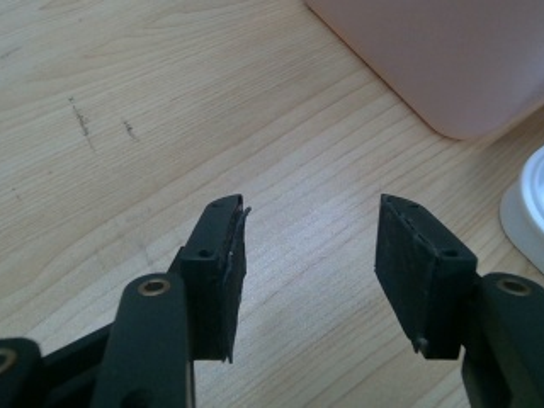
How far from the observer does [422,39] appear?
16.4cm

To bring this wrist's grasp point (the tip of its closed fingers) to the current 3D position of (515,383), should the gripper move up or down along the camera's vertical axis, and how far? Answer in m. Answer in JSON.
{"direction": "down", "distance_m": 0.019}

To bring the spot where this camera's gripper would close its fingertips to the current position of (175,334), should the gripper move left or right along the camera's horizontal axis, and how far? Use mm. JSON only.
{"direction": "left", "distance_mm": 25}

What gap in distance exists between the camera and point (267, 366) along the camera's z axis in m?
0.149

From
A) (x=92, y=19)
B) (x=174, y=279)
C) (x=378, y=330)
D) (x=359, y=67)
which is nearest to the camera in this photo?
(x=174, y=279)

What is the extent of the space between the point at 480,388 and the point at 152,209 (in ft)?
0.491

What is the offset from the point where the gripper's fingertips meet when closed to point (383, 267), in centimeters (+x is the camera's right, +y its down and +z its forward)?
(2.1, 1.0, -1.1)

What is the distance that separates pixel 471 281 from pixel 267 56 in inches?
7.00

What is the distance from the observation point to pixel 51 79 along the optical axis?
0.695ft

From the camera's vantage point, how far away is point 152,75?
0.210 meters

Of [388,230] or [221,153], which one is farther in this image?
[221,153]

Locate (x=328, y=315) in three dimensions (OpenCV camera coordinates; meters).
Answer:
(0.024, 0.047, 0.156)

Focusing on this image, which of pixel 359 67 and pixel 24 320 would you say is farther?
pixel 359 67

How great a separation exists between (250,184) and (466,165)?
0.351 feet

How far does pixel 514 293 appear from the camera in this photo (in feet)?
0.215

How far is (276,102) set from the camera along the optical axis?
20.0cm

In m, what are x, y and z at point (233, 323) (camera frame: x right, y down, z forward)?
(-0.009, 0.028, 0.086)

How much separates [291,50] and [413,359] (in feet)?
0.565

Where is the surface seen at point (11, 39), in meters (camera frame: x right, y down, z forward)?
(-0.160, -0.101, 0.225)

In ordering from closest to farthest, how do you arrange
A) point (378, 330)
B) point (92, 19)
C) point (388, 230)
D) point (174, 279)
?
point (174, 279) → point (388, 230) → point (378, 330) → point (92, 19)

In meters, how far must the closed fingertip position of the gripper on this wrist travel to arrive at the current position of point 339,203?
0.066

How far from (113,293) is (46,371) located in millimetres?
108

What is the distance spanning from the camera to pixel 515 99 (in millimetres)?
154

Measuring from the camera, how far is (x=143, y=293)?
0.069 m

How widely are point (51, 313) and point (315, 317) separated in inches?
4.50

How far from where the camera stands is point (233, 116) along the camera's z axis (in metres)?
0.197

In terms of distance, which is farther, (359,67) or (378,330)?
(359,67)
